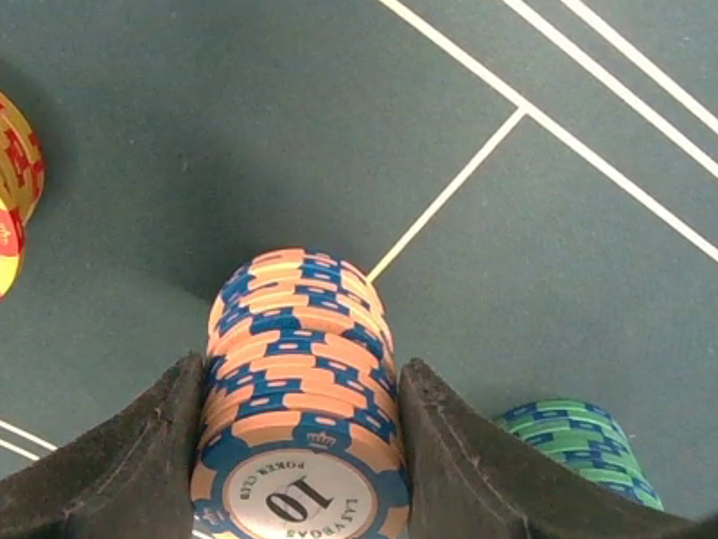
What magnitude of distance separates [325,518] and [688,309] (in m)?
0.10

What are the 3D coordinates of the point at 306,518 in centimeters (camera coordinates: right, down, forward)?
(-1.0, 4.5, 12.5)

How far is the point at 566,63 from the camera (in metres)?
0.14

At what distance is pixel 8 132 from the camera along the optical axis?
0.13 metres

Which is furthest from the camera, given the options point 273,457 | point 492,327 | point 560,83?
point 492,327

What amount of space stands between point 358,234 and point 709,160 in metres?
0.07

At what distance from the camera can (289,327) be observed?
0.13m

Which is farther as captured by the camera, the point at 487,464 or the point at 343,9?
the point at 343,9

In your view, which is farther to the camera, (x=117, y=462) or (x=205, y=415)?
(x=205, y=415)

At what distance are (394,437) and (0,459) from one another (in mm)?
135

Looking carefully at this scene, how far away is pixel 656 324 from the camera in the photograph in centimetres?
17.0

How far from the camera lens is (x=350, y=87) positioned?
0.14m

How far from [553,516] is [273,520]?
0.07 meters

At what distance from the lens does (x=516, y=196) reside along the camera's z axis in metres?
0.15

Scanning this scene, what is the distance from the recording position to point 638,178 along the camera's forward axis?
0.15m

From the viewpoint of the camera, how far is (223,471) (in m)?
0.12

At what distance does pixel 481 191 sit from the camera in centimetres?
15.1

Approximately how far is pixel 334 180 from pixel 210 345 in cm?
4.4

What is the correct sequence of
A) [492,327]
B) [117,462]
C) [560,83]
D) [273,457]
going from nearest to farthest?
[117,462] < [273,457] < [560,83] < [492,327]

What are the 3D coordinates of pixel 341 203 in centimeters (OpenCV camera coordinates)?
(-0.4, -1.4, 15.3)

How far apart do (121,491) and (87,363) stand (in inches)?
4.18

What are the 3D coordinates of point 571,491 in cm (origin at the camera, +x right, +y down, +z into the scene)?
(2.4, 2.5, 8.1)
